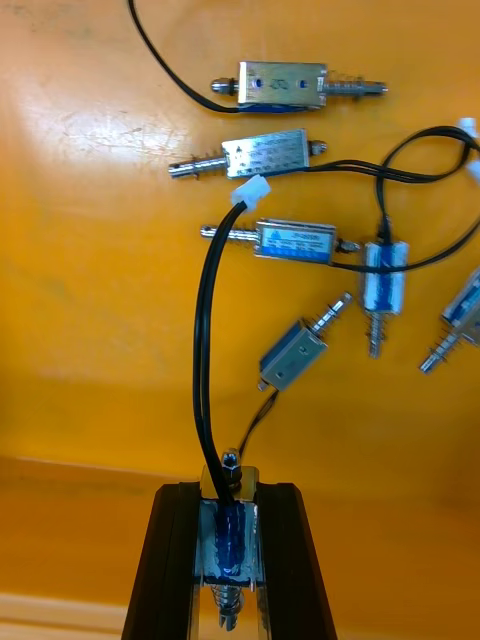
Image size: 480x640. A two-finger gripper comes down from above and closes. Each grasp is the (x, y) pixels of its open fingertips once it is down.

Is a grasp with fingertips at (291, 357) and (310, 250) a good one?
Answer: No

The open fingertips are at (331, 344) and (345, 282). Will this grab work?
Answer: No

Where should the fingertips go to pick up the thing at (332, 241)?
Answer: [[287, 279], [295, 193]]

